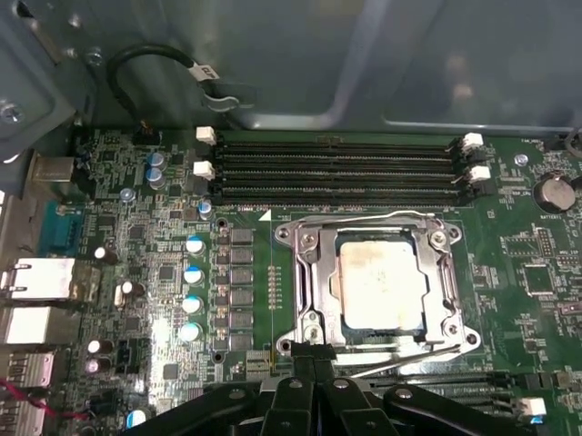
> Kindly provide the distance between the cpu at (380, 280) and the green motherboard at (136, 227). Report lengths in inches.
5.1 inches
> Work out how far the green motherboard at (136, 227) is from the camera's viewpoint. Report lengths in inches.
7.4 inches
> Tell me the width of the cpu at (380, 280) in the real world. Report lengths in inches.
2.0 inches
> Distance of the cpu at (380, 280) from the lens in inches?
7.2 inches
